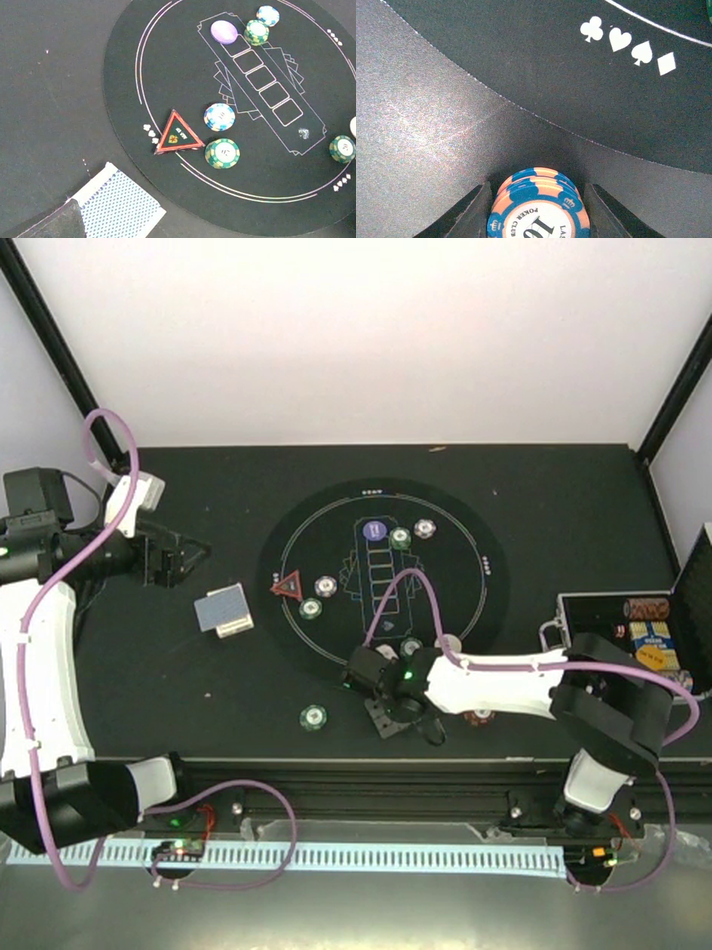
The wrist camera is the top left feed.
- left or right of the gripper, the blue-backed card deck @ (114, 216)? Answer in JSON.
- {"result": "left"}
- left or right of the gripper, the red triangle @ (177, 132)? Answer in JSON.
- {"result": "left"}
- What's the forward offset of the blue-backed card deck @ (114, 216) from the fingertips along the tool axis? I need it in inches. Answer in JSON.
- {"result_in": 7.1}
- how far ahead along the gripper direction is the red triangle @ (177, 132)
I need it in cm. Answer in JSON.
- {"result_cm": 29.3}
